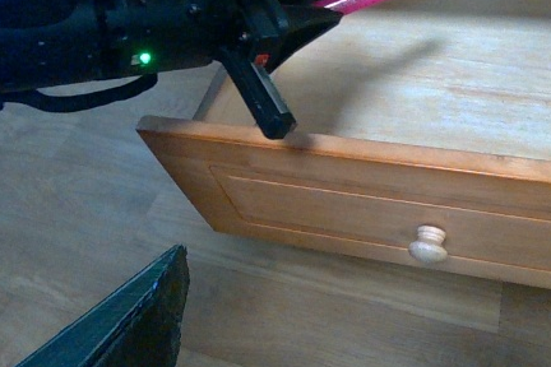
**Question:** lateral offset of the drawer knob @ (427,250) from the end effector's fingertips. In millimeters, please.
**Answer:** Right 41 millimeters.

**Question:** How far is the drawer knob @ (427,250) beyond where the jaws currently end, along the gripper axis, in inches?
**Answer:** 6.2 inches.

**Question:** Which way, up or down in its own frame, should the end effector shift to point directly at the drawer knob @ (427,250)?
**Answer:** Down.

